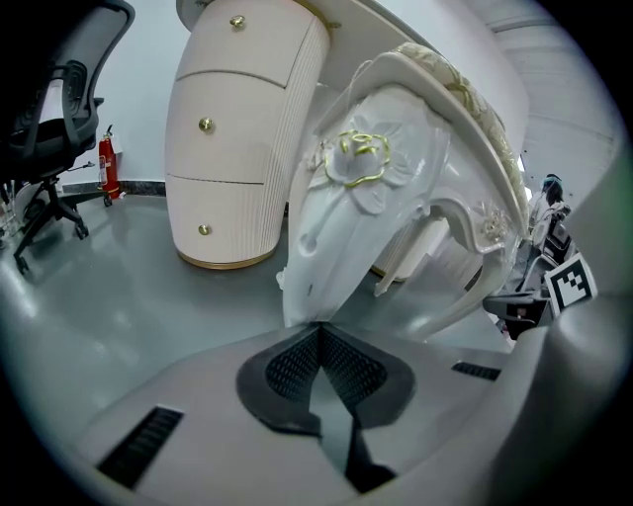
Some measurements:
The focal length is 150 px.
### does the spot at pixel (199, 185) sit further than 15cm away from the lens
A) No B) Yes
B

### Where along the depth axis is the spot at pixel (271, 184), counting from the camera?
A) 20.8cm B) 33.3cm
B

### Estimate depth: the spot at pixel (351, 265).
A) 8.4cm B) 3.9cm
A

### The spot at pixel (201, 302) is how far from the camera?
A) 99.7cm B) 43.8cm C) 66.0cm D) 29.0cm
D

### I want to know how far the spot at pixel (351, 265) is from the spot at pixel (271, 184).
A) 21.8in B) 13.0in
B

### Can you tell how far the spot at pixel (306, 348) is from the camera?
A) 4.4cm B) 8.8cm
B

